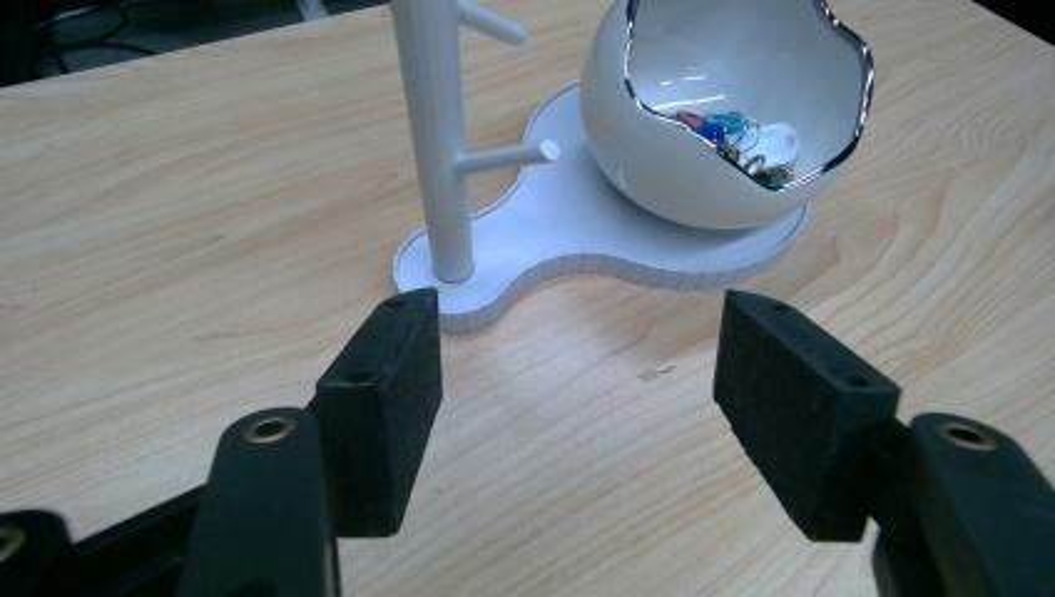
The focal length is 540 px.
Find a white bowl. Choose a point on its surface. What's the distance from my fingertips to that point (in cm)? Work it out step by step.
Where the fingertips would meet: pixel (573, 334), depth ~ 11.4 cm
White bowl: pixel (762, 58), depth ~ 29.1 cm
Ahead = object depth - fingertip depth = 29.1 - 11.4 = 17.7 cm
Right of the fingertips ~ 11.8 cm
Down from the fingertips ~ -13.8 cm
Total distance = sqrt(ahead**2 + right**2 + down**2) = sqrt(17.7**2 + 11.8**2 + (-13.8)**2) = 25.4 cm
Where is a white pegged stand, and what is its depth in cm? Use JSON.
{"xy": [561, 227], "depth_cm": 28.1}
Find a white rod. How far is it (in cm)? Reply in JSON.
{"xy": [506, 155], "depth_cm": 18.1}
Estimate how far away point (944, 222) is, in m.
0.320
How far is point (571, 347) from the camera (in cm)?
25.8
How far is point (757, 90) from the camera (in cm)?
29.8
